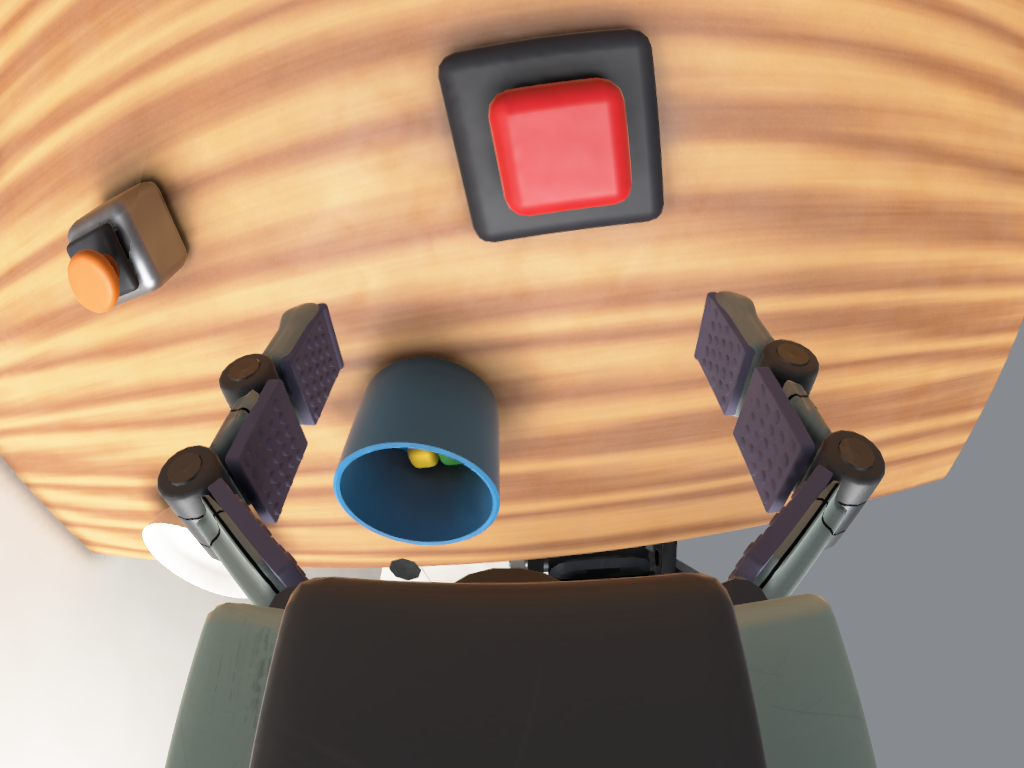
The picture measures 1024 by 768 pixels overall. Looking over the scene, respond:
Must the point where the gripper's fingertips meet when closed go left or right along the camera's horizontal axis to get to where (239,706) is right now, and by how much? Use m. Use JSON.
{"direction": "left", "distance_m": 0.030}

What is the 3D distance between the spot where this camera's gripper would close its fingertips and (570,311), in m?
0.161

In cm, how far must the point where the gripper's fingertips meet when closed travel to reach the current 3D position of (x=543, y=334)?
16.8

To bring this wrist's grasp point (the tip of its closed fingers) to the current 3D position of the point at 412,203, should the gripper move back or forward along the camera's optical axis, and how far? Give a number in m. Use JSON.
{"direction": "forward", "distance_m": 0.112}

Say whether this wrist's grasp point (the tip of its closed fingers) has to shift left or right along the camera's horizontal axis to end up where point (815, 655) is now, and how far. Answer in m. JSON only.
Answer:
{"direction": "right", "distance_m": 0.032}

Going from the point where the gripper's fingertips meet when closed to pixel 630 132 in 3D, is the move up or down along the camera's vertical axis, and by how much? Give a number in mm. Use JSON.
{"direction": "up", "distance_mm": 100}

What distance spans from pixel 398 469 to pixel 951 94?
458 mm

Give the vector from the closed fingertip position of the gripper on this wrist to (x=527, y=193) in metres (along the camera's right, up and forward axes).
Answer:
(0.005, 0.065, 0.062)

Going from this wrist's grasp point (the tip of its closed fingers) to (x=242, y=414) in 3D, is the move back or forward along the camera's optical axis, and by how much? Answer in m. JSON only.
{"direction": "back", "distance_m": 0.042}

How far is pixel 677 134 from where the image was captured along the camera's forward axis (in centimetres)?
22.4

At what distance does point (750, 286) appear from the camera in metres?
0.280

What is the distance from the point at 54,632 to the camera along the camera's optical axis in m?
0.435

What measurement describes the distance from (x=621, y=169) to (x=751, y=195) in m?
0.101

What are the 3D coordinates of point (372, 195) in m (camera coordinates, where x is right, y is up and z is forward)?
(-0.075, 0.101, 0.247)

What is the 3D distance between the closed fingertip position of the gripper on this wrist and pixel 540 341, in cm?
17.1

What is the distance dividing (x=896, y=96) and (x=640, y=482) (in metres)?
0.342

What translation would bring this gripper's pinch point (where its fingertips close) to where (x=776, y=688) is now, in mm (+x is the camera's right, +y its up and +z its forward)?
(26, -48, -100)

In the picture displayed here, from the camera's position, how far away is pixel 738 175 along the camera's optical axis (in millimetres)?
236

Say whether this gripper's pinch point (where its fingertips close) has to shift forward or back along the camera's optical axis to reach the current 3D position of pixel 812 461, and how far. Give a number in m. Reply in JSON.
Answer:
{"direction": "back", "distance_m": 0.047}

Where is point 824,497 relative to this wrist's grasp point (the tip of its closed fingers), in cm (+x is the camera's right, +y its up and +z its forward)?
(5.4, -3.7, -6.4)
